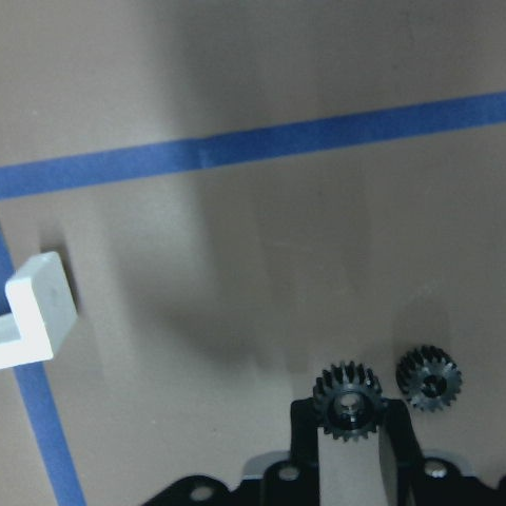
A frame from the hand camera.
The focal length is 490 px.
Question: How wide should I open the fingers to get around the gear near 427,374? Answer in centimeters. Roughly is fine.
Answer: 2

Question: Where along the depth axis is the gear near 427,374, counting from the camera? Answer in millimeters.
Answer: 170

